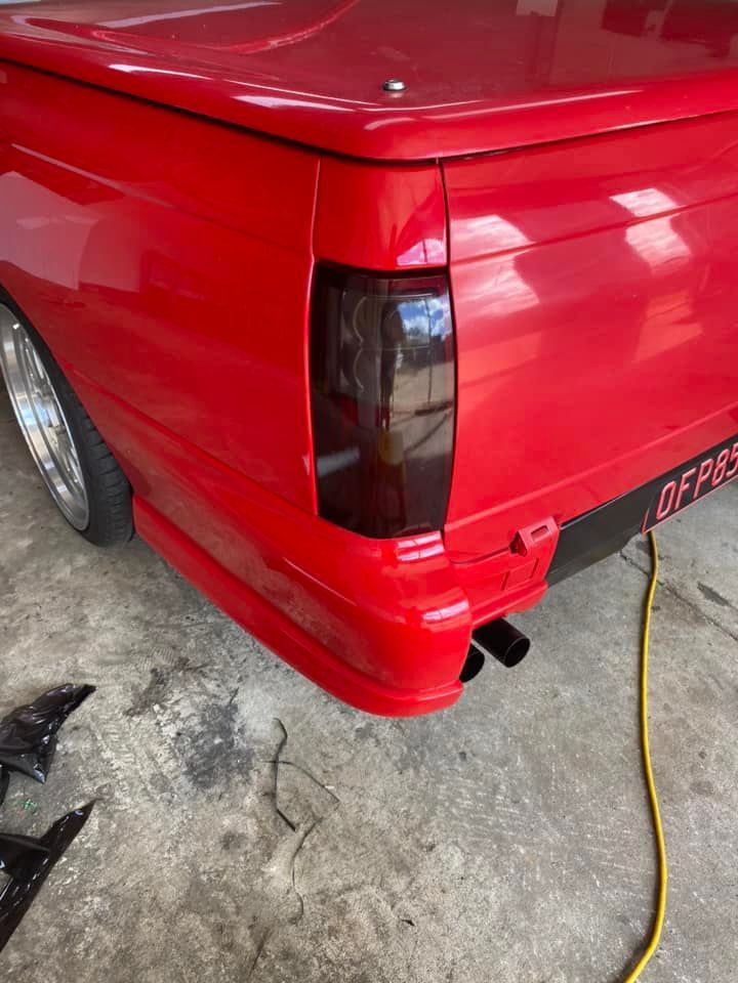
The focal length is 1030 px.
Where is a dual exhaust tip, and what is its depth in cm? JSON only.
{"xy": [495, 647], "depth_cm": 175.9}
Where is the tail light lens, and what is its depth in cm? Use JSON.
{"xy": [382, 399], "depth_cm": 144.5}
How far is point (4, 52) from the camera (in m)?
1.91
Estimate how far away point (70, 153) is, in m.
1.77
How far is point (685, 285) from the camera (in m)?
1.64
